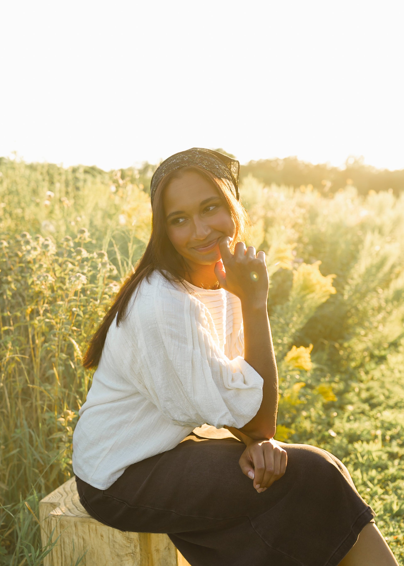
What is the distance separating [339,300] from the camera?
5230mm

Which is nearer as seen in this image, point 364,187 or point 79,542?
point 79,542

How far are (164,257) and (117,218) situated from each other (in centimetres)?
263

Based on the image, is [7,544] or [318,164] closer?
[7,544]

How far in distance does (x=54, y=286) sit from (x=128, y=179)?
7.41 ft

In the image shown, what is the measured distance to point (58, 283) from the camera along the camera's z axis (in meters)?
2.69

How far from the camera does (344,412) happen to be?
4023 mm

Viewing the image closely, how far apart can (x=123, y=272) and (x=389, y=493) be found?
7.37 ft

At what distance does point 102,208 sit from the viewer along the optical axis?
4.84m

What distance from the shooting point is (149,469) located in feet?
5.58

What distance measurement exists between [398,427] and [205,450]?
246 cm

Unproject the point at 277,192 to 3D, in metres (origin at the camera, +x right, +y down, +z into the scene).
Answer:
(1.26, -1.50, 7.67)

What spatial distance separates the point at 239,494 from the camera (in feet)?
5.20

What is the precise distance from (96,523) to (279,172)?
1807 centimetres

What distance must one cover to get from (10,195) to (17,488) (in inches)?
133

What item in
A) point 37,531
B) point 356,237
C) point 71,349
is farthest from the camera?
point 356,237

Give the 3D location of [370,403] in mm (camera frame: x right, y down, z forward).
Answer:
(1546, 1108, 4223)

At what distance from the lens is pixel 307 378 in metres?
4.01

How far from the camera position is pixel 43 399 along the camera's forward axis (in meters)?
2.80

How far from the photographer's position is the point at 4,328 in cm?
253

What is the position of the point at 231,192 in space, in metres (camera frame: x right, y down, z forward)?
(0.13, -0.39, 1.97)

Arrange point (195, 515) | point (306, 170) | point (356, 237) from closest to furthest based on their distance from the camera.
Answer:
point (195, 515) → point (356, 237) → point (306, 170)

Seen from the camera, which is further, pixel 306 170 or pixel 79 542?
pixel 306 170
